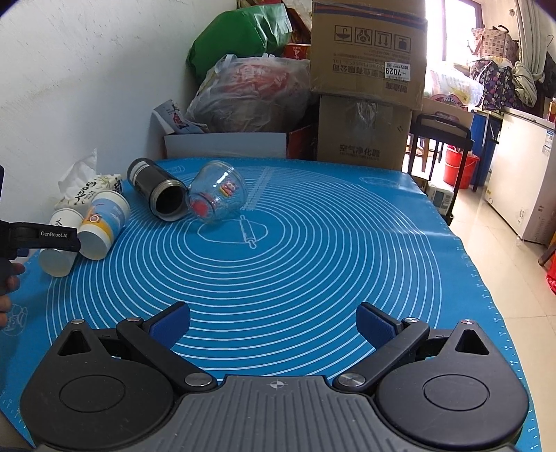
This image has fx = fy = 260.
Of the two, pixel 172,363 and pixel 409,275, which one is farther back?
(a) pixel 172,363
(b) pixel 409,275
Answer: b
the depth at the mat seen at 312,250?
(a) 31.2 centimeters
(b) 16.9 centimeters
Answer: a
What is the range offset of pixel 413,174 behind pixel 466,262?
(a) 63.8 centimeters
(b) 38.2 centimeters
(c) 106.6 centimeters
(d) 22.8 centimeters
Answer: b
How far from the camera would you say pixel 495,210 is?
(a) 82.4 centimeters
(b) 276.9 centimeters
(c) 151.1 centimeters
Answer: c
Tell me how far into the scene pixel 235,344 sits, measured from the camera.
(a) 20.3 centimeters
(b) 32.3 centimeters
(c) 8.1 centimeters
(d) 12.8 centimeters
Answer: a
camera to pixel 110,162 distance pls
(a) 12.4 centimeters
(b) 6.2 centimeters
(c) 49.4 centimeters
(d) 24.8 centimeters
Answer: c
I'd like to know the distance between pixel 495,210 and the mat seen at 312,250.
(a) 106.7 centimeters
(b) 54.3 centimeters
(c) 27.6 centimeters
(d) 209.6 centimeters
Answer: d
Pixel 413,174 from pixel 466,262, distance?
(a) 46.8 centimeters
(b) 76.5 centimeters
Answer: a
